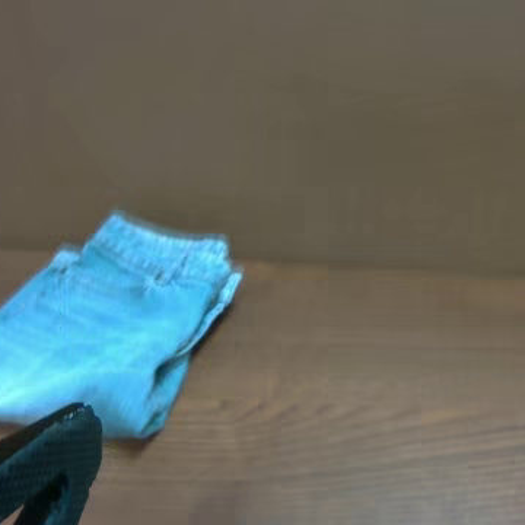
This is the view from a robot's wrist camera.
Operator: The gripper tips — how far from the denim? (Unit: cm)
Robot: 43.1 centimeters
